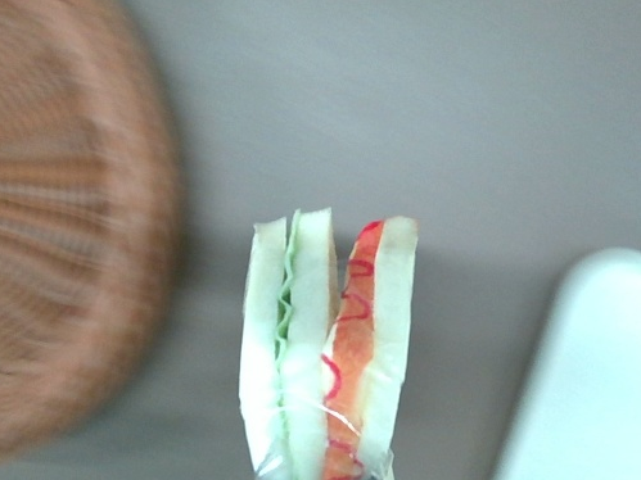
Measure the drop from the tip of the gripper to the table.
13.3 centimetres.
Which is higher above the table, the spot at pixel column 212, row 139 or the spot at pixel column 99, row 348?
The spot at pixel column 99, row 348.
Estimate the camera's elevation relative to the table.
27.9 centimetres.
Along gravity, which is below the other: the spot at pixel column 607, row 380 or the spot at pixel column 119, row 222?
The spot at pixel column 607, row 380.
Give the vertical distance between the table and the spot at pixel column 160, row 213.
3.4 centimetres.
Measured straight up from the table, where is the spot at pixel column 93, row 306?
2.2 centimetres.
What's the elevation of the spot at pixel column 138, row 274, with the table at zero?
4.2 centimetres.
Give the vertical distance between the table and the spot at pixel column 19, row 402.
3.3 centimetres.
